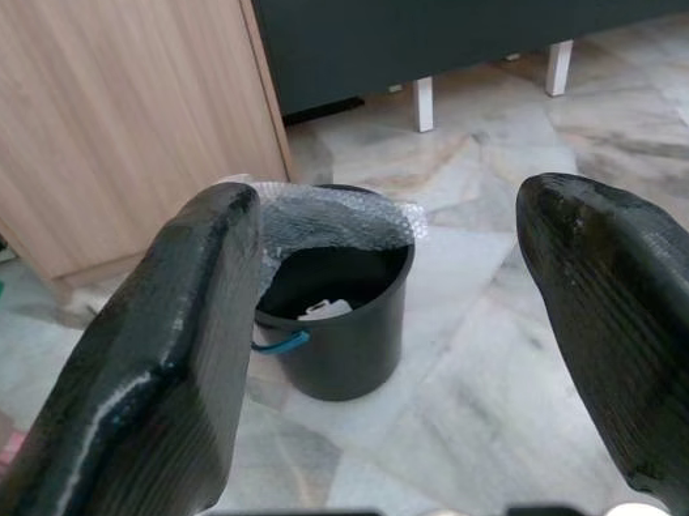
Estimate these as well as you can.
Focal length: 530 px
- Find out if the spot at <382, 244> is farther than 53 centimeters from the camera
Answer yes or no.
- yes
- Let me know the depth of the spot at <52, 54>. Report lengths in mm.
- Estimated at 833 millimeters.
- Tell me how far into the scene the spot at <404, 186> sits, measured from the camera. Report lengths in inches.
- It's 50.9 inches away.
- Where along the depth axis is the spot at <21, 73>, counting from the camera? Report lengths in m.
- That's 0.840 meters.
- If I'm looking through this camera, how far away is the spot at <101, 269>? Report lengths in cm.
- Somewhere near 116.1 centimeters.
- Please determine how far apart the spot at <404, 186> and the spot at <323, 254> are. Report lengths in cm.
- That's roughly 38.9 centimeters.
